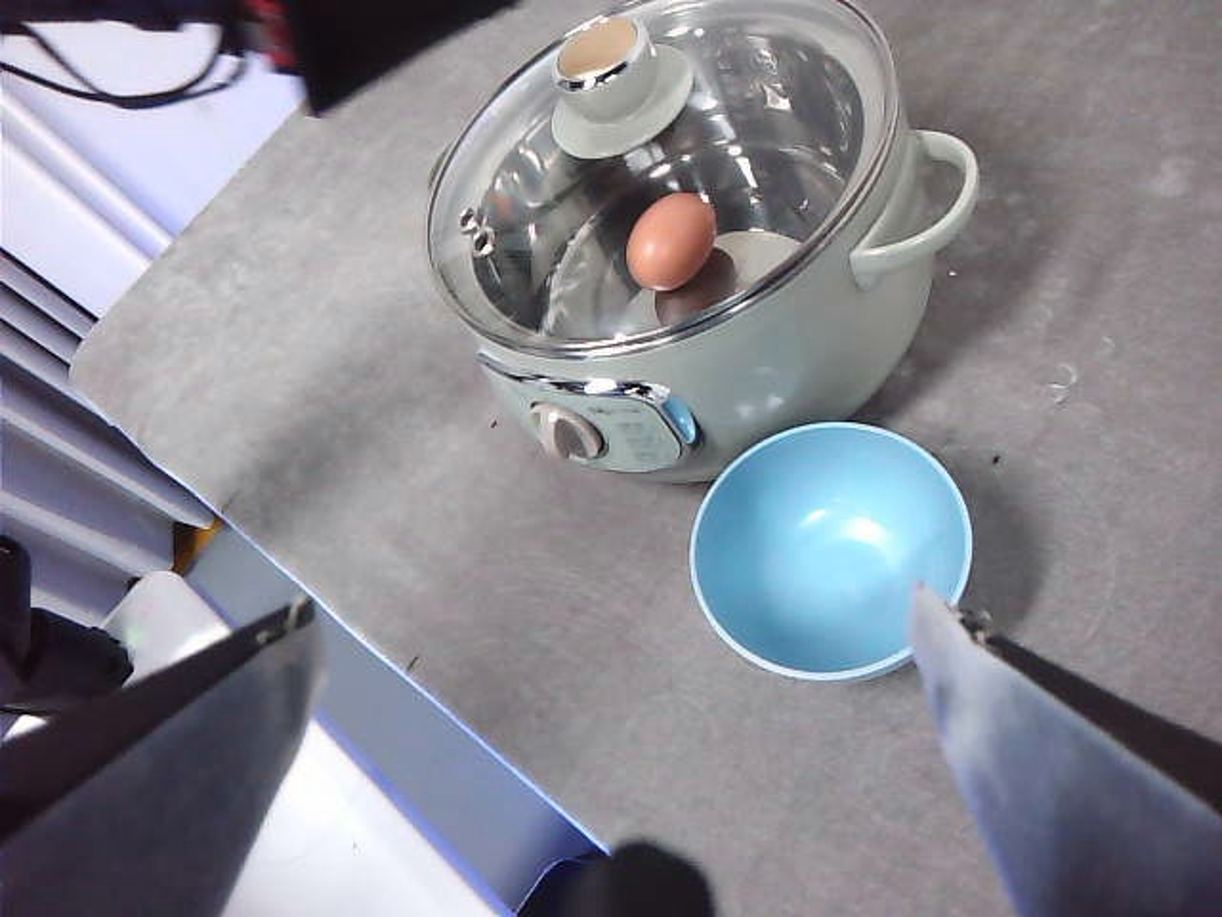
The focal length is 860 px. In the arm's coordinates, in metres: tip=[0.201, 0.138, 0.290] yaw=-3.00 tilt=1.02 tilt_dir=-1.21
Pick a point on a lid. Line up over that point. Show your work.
Lid: at (778, 134)
Going straight down, the gripper lands at: (847, 899)
Offset right in the picture ≈ 0.026 m (measured in the arm's xy plane; from this camera angle, the point appears left of the landing spot)
Offset up in the picture ≈ 0.354 m
Picture right, in the arm's axes = (cos(yaw), sin(yaw)) = (cos(-3.00), sin(-3.00)) = (-0.990, -0.141)
Picture up, in the arm's axes = (-sin(yaw), cos(yaw)) = (0.141, -0.990)
Move = offset right · picture right + offset up · picture up = 0.026 · (-0.990, -0.141) + 0.354 · (0.141, -0.990) = (0.024, -0.354) m
New position = tip + move = (0.201, 0.138) + (0.024, -0.354) = (0.225, -0.216) m
Distance to move = √(0.024² + (-0.354)²) = 0.355 m
Already lined up (within 0.02 m)? 0.355 ≥ 0.02, so no
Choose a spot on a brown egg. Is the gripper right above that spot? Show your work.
Brown egg: at (673, 237)
Going straight down, the gripper lands at: (847, 899)
Offset right in the picture ≈ -0.036 m
Offset up in the picture ≈ 0.300 m
Picture right, in the arm's axes = (cos(yaw), sin(yaw)) = (cos(-3.00), sin(-3.00)) = (-0.990, -0.141)
Picture up, in the arm's axes = (-sin(yaw), cos(yaw)) = (0.141, -0.990)
Move = offset right · picture right + offset up · picture up = -0.036 · (-0.990, -0.141) + 0.300 · (0.141, -0.990) = (0.078, -0.292) m
New position = tip + move = (0.201, 0.138) + (0.078, -0.292) = (0.279, -0.154) m
Distance to move = √(0.078² + (-0.292)²) = 0.302 m
Lined up (within 0.02 m)? 0.302 ≥ 0.02, so no
